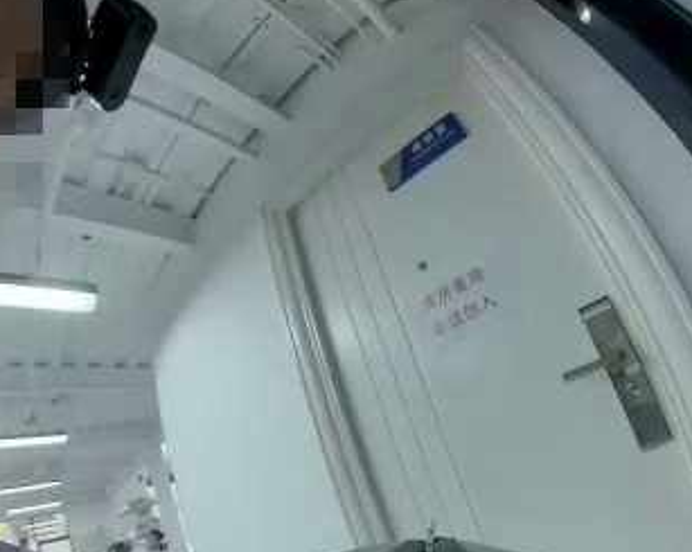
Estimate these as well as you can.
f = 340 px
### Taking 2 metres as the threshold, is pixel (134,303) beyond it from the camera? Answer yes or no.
Yes

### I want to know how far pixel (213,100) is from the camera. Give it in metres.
1.55 metres

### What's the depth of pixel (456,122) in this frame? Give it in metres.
1.01 metres

